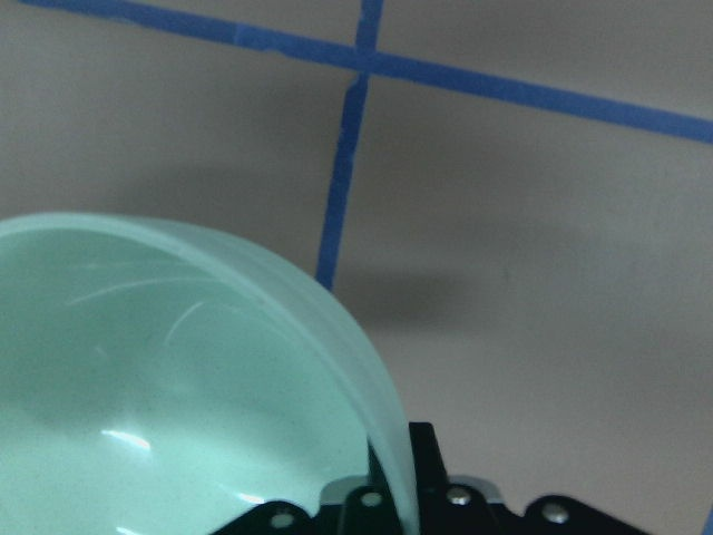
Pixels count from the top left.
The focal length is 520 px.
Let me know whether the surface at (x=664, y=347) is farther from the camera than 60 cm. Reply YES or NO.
NO.
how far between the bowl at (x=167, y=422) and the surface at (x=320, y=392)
Roughly 5.3 cm.
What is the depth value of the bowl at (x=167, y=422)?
Roughly 17.2 cm.
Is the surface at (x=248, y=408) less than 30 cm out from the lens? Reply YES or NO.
YES.
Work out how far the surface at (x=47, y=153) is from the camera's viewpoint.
Roughly 25.2 cm.
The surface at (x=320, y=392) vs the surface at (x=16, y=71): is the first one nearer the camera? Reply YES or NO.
YES.
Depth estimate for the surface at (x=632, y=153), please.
Roughly 24.0 cm.
